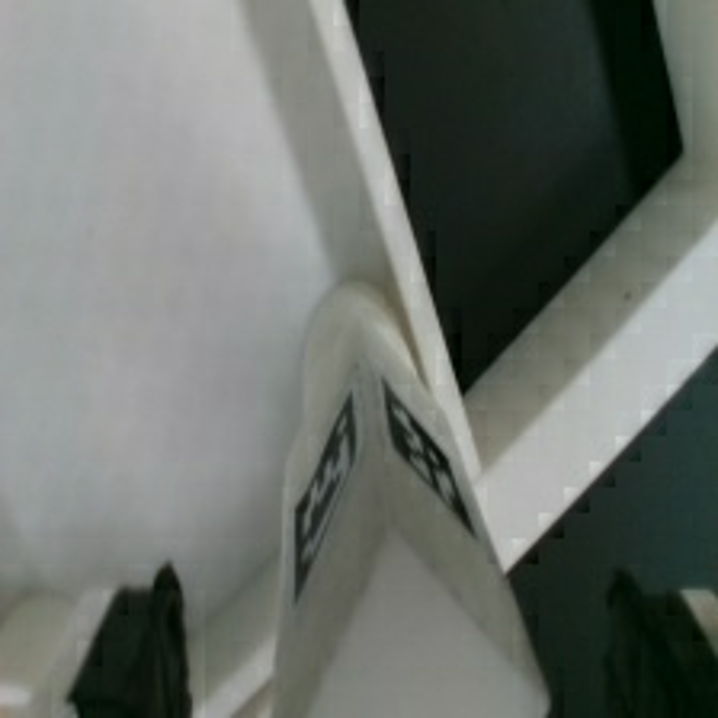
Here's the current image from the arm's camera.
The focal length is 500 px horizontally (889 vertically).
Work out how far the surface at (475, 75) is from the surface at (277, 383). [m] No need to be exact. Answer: 0.08 m.
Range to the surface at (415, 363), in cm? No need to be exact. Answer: 14 cm.
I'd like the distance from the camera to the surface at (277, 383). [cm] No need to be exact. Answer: 16 cm.
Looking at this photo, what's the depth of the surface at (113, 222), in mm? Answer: 144 mm.
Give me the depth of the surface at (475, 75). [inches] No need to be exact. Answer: 6 in.
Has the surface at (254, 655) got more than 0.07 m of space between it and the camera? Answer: Yep.
